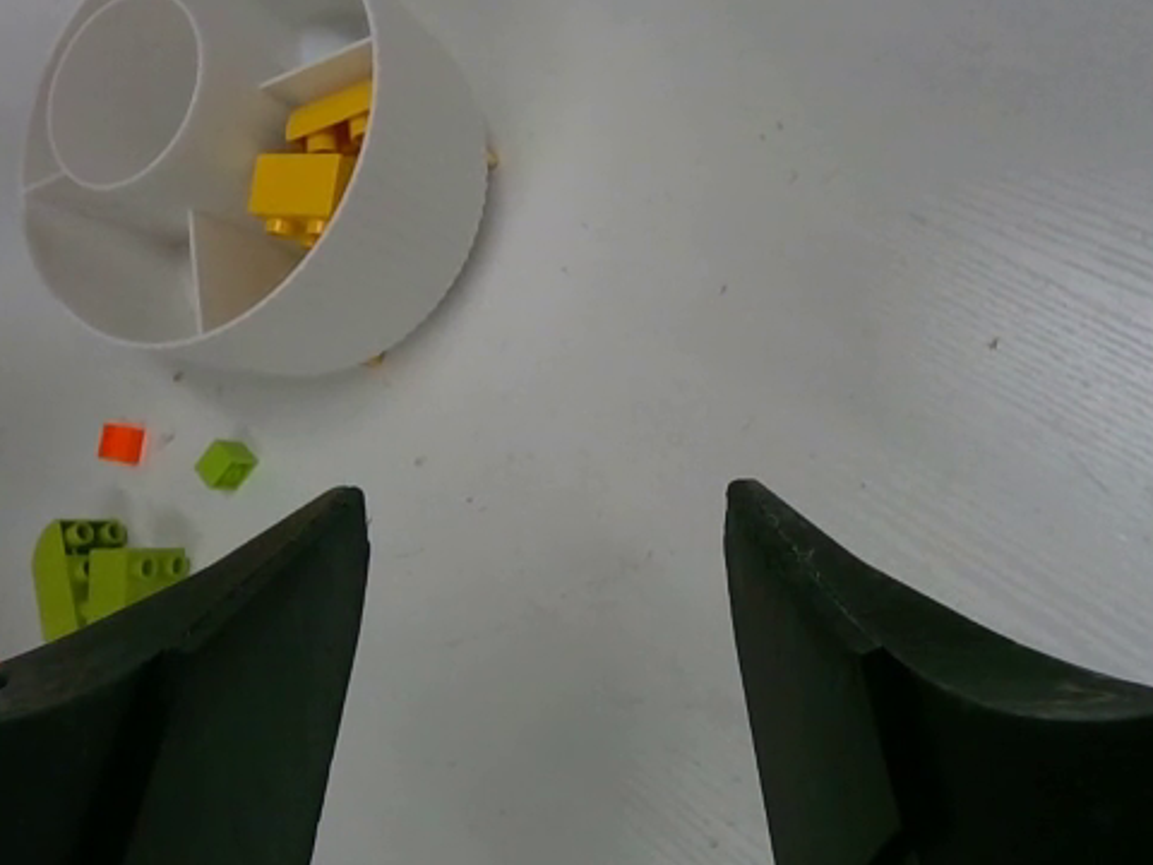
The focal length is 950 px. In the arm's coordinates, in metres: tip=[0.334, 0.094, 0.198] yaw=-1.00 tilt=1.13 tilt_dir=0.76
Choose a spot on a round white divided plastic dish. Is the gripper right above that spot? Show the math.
Round white divided plastic dish: pixel (128, 109)
Where the gripper would land: (760, 548)
Gap right in the image ≈ -0.178 m
Gap up in the image ≈ 0.139 m
Image right, in the arm's axes = (cos(yaw), sin(yaw)) = (cos(-1.00), sin(-1.00)) = (0.540, -0.841)
Image up, in the arm's axes = (-sin(yaw), cos(yaw)) = (0.841, 0.540)
Move = gap right × image right + gap up × image up = -0.178 × (0.540, -0.841) + 0.139 × (0.841, 0.540) = (0.021, 0.225) m
Target = tip + move = (0.334, 0.094) + (0.021, 0.225) = (0.355, 0.319) m
Length of the move = √(0.021² + 0.225²) = 0.226 m
Lined up (within 0.02 m)? 0.226 ≥ 0.02, so no
